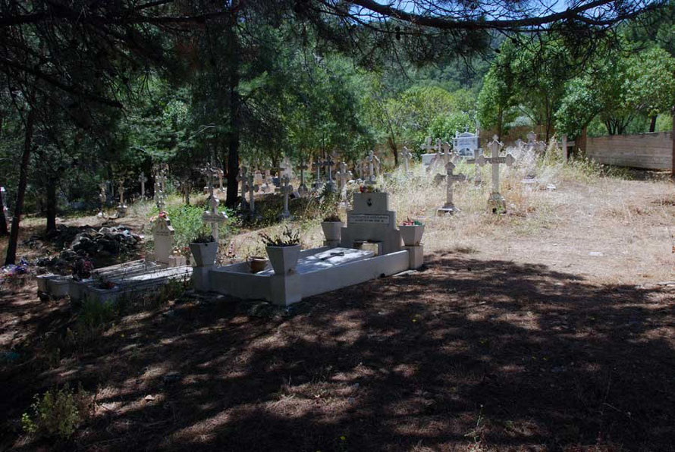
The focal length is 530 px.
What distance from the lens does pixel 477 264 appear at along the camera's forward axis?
775 cm

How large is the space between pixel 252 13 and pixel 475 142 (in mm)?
23784

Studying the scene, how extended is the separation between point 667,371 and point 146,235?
12595 mm

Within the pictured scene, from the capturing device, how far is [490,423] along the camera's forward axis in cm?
315

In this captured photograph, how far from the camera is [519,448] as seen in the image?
289 cm

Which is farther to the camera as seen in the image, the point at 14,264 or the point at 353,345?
the point at 14,264

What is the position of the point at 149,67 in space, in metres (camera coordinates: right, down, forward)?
(-1.92, -1.62, 5.42)

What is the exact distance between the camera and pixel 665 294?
5594mm

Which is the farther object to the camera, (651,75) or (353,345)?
(651,75)

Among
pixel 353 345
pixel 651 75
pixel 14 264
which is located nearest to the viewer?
pixel 353 345

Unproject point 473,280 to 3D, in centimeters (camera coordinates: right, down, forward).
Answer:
(168, 68, 658)

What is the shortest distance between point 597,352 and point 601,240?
5682mm

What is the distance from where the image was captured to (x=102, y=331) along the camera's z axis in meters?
5.74

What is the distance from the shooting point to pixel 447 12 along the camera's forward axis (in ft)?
17.7

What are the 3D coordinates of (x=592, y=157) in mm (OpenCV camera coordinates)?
(10804, -2906, 22516)

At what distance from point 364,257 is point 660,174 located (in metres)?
14.1

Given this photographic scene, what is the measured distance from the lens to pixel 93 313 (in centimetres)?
609

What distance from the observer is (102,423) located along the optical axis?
3652 mm

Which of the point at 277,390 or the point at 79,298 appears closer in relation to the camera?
the point at 277,390

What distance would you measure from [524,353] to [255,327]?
2.54 meters

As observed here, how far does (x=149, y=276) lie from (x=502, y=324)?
508cm

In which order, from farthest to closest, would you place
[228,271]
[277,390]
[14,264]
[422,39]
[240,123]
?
[240,123] > [14,264] > [228,271] > [422,39] > [277,390]

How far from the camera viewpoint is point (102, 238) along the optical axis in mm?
12625
